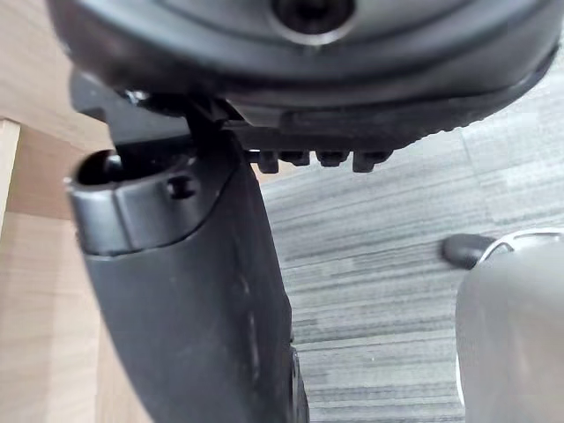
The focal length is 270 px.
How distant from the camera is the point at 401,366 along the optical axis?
0.52m

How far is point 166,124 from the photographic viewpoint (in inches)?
2.02

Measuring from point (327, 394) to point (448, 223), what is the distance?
43.2 centimetres

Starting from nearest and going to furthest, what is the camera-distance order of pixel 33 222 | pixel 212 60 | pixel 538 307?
pixel 212 60 → pixel 538 307 → pixel 33 222

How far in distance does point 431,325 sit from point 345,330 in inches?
6.58

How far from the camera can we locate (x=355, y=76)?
0.146ft

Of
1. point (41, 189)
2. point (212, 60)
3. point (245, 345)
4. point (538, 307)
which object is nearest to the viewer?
point (212, 60)

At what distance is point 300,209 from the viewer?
25.78 inches

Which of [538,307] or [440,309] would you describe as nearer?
[538,307]

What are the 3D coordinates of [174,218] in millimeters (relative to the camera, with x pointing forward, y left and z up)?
(50, 22, -1)

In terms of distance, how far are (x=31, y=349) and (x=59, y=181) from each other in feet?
1.10

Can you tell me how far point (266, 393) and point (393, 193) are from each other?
0.57 m

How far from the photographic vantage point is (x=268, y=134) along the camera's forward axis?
0.07 meters

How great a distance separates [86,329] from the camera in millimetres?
636

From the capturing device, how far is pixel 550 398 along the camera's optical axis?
11.6 cm

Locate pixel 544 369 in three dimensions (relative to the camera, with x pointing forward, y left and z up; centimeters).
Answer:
(12.5, -12.5, -7.4)

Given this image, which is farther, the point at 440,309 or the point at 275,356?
the point at 440,309

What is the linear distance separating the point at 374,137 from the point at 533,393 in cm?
15.4

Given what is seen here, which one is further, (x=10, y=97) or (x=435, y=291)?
(x=435, y=291)

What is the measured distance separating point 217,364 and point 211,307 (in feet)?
0.05

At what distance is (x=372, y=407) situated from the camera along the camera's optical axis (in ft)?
1.71

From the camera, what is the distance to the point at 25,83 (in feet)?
0.88

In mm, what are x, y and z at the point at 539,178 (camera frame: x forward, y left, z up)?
(492, -472, 72)
